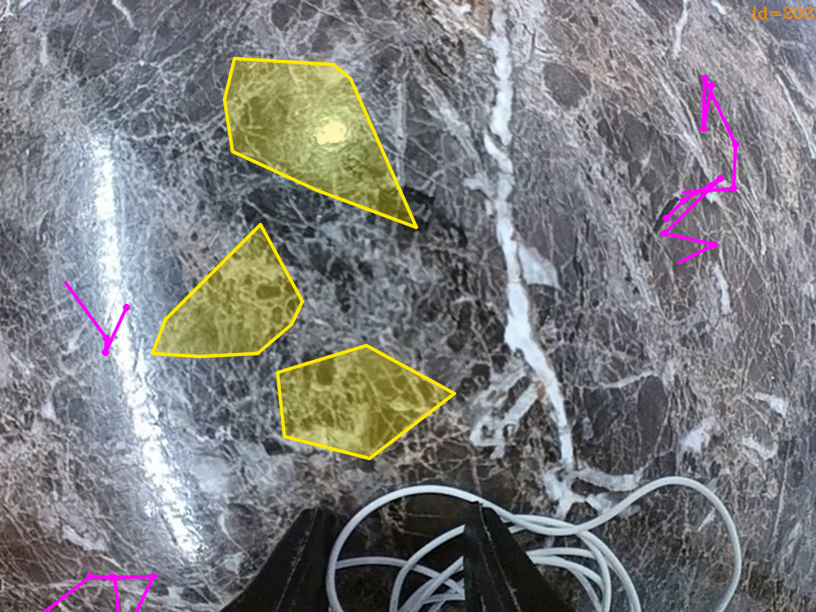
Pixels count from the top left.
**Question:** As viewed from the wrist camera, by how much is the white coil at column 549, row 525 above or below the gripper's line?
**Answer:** down by 0.9 cm

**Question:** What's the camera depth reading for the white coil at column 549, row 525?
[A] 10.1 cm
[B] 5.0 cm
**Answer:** A

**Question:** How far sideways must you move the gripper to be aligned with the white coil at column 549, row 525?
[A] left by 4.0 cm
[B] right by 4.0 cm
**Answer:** B

